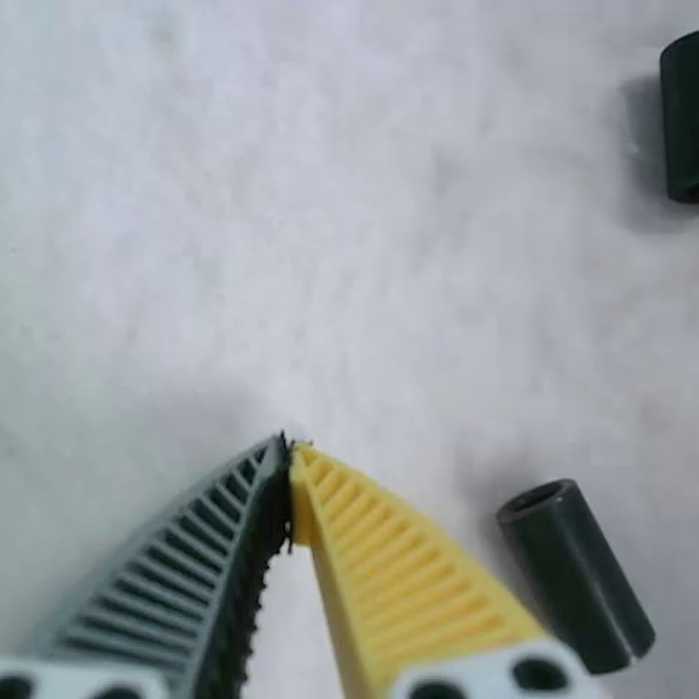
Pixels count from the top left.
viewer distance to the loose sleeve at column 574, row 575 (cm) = 12.8
